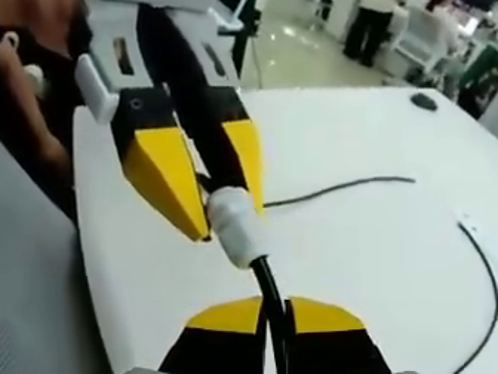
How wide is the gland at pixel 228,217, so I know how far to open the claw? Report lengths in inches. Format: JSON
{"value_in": 0.8}
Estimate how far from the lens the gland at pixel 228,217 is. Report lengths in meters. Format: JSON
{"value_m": 0.121}
